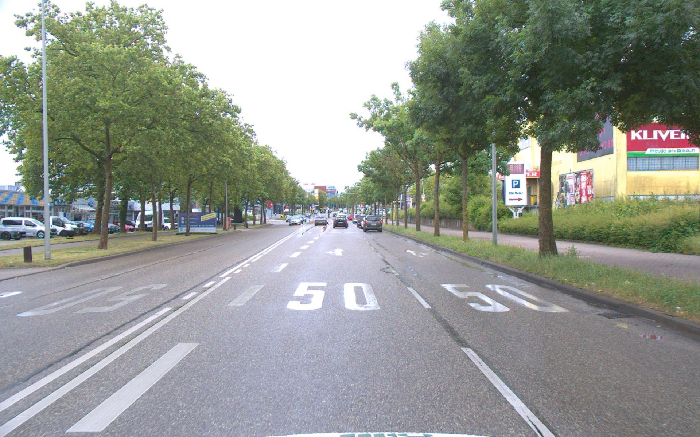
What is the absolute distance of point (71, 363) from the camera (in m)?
5.97

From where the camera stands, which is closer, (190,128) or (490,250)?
(490,250)

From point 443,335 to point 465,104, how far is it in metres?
10.1

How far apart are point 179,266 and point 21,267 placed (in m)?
5.85

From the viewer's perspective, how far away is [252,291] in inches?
465

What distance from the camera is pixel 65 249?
95.8ft

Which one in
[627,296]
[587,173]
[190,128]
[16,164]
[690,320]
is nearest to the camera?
[690,320]

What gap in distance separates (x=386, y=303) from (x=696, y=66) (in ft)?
30.8

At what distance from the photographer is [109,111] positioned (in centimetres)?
2584

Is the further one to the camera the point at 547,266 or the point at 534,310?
the point at 547,266

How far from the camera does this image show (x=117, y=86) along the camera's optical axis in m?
29.1

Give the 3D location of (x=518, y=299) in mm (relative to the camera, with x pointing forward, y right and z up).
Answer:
(11035, 3050, -1513)

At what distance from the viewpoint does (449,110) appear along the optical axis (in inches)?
732

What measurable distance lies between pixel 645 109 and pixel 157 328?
1237 cm

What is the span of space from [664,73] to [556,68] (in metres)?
2.45

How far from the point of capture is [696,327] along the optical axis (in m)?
8.05

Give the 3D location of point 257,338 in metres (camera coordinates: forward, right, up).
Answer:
(7.42, -1.24, -1.48)

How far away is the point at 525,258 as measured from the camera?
55.6ft

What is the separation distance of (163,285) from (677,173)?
44.7 m

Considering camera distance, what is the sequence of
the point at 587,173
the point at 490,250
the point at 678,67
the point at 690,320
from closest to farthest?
the point at 690,320 → the point at 678,67 → the point at 490,250 → the point at 587,173

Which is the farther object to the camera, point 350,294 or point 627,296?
point 350,294

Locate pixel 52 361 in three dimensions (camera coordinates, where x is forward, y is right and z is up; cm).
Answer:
(616, -317, -147)

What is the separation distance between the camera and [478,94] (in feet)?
49.2
